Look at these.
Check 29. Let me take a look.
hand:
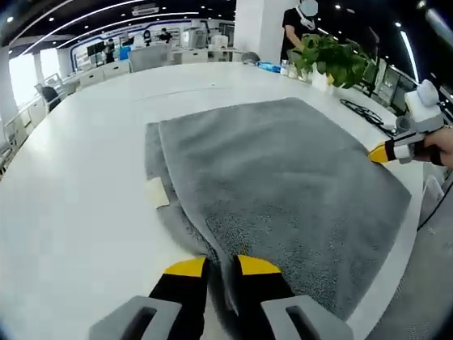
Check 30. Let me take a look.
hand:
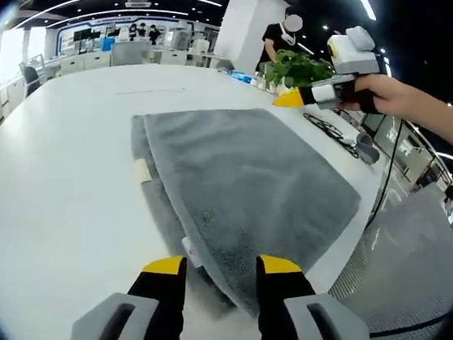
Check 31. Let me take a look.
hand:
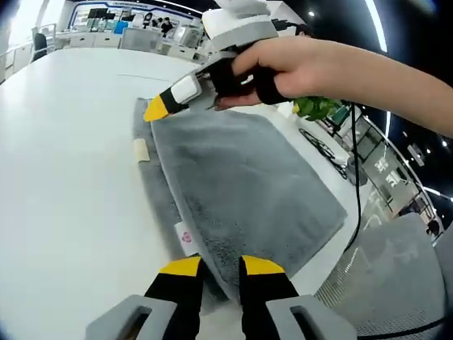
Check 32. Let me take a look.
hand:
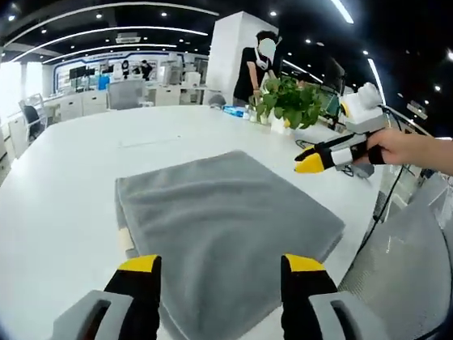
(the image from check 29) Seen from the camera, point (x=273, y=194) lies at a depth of 0.161 m.
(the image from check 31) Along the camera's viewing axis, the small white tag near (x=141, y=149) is 0.183 m out.
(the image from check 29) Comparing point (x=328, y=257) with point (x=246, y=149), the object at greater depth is point (x=246, y=149).
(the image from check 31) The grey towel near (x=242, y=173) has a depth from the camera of 0.232 m.
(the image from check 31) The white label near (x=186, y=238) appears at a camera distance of 0.131 m.
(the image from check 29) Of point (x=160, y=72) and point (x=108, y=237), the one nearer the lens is point (x=108, y=237).
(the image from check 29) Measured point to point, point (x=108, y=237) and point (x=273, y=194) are 0.165 m apart.
